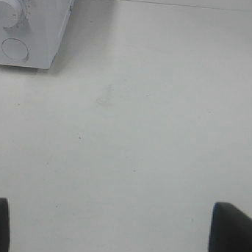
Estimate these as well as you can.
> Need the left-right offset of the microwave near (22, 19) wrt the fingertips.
The arm's lateral step to align the jaws with the microwave near (22, 19) is 11 cm to the left.
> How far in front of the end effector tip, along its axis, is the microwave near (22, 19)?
The gripper's remaining advance to be level with the microwave near (22, 19) is 39 cm.
